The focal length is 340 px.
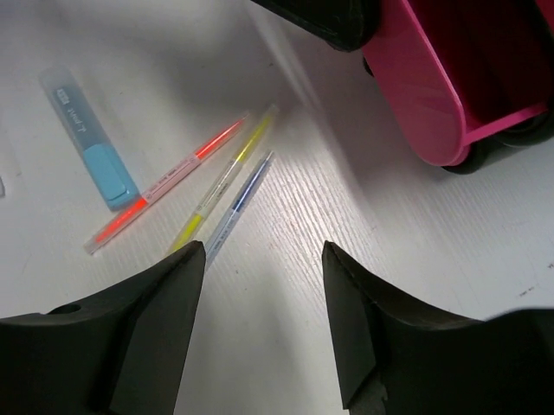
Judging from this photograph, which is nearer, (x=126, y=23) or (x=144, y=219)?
(x=144, y=219)

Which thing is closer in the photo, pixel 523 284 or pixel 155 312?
pixel 155 312

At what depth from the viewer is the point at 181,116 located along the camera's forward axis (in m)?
0.260

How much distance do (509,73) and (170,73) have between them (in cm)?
22.8

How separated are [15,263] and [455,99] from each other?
0.290 metres

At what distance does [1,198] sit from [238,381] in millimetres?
215

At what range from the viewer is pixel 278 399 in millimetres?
231

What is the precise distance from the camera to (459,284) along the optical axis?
0.250 meters

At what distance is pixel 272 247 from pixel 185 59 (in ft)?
0.538

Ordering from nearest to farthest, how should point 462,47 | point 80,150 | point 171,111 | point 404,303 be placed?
point 404,303 → point 462,47 → point 80,150 → point 171,111

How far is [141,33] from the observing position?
269mm

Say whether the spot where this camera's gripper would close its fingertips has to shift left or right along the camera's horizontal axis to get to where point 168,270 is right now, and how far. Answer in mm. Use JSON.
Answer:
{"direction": "left", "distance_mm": 28}

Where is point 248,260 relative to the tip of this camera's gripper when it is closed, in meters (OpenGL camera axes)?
(-0.015, -0.018, -0.095)

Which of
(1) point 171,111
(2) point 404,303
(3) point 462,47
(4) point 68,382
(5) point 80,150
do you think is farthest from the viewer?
(1) point 171,111

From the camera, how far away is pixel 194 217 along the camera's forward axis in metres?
0.245

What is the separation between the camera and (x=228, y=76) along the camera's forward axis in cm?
26.7

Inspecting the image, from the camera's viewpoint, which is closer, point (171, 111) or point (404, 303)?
point (404, 303)

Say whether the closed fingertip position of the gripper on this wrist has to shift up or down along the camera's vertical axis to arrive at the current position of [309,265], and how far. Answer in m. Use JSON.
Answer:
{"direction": "down", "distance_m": 0.022}

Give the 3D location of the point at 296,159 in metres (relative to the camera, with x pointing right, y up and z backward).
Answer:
(0.015, 0.041, -0.259)

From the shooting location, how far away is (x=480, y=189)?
26.2cm

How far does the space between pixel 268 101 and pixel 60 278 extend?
0.657ft

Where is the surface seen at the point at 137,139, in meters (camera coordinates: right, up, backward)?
(-0.106, 0.055, -0.255)

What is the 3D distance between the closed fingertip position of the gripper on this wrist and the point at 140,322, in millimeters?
74

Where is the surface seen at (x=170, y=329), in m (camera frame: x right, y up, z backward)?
(-0.033, -0.036, -0.104)

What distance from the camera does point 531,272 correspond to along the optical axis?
0.834 ft

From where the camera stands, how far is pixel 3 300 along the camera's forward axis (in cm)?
23.2

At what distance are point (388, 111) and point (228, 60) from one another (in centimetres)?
13.4
